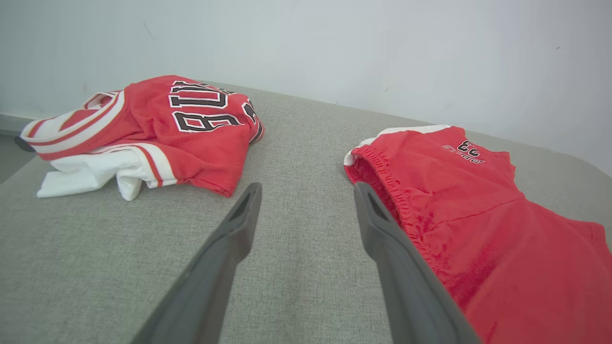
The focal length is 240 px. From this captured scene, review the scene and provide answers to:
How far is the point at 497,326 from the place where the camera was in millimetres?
164

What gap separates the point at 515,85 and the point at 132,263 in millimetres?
833

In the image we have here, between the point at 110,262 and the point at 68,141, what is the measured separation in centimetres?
11.4

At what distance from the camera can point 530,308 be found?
178mm

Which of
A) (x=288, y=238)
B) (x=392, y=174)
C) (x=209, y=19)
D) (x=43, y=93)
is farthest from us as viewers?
(x=43, y=93)

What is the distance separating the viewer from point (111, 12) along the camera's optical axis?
472 millimetres

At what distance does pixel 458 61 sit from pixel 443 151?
14.23 inches

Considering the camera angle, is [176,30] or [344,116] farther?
[176,30]

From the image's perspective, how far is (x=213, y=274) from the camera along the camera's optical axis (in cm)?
6.4

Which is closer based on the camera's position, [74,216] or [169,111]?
[74,216]

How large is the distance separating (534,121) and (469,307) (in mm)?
754

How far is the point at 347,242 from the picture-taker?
0.199 metres

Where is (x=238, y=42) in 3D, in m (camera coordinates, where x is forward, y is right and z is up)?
(0.514, -0.144, 0.272)

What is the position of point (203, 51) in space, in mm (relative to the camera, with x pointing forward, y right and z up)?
(526, -226, 257)

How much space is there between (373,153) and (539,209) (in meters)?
0.228

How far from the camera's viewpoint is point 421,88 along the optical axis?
58.5 cm

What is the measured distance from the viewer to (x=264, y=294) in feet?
0.532

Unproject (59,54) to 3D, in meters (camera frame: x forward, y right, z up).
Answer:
(0.519, -0.575, 0.262)

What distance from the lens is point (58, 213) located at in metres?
0.178

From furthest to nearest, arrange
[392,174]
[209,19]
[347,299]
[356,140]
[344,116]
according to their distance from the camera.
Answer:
[209,19] → [344,116] → [356,140] → [392,174] → [347,299]

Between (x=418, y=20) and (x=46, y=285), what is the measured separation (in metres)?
0.666

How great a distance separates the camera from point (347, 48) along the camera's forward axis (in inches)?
20.70
